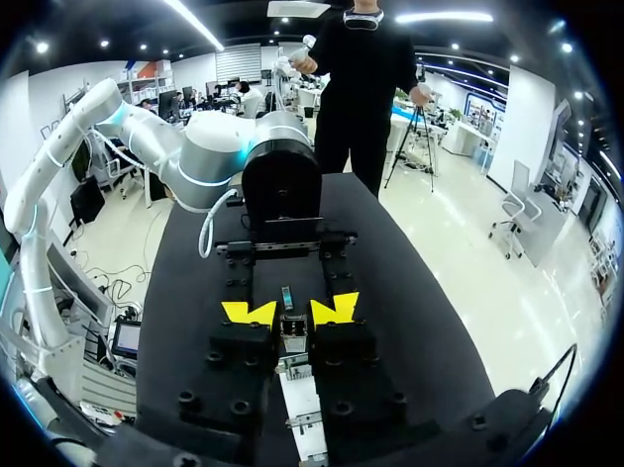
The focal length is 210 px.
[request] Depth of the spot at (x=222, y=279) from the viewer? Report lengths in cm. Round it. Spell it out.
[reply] forty-two centimetres
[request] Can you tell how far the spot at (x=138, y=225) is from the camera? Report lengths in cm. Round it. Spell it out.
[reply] one hundred sixty-six centimetres
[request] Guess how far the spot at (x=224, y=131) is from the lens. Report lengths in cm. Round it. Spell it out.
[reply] twenty-five centimetres
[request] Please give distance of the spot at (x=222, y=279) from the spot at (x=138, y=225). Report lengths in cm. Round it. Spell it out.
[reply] two hundred seven centimetres
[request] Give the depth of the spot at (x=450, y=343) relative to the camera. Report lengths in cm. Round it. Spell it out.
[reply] thirty-one centimetres
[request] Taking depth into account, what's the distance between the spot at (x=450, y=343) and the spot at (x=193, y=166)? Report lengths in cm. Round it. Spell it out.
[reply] fifty-six centimetres
